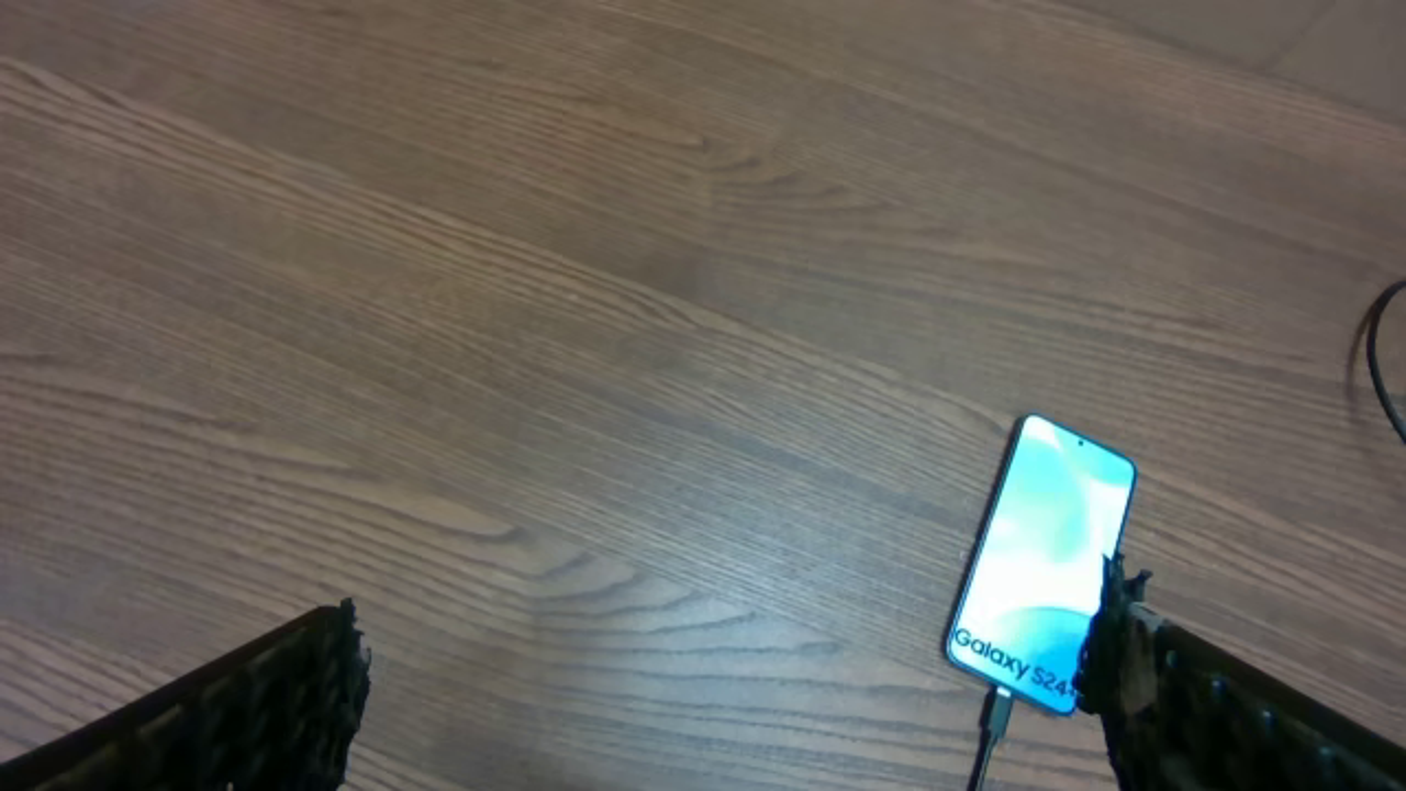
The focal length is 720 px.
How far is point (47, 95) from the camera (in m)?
0.43
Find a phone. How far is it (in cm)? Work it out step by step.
Location: (1062, 502)
Edges: (980, 542), (1101, 581)
Size in pixels = sqrt((1101 - 980)^2 + (581 - 542)^2) = 127 px
True size ≈ 7.1 cm
Depth = focal length * true size / size in pixels = 720 * 7.1 / 127 = 40.3 cm
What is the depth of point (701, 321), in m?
0.43
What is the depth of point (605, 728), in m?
0.35
